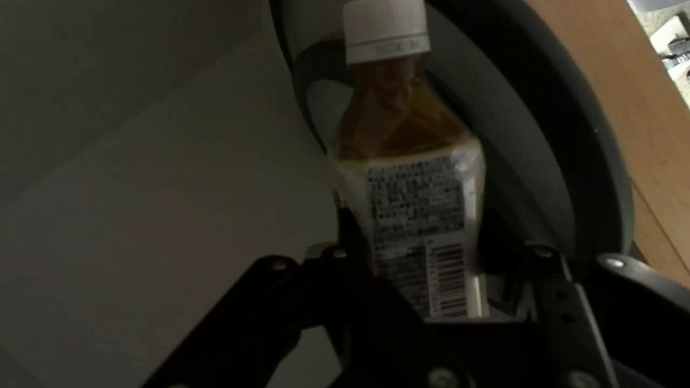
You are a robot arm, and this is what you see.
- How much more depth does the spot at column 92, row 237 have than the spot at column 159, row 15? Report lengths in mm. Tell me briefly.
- Approximately 106 mm.
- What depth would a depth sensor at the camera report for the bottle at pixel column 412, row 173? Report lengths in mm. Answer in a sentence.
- It's 142 mm away.
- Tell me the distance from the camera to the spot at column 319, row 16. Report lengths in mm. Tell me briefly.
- Roughly 236 mm from the viewpoint.
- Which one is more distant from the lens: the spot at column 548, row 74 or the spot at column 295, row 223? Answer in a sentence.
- That would be the spot at column 295, row 223.
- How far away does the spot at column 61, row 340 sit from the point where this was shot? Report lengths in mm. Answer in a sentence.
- I'd say 350 mm.
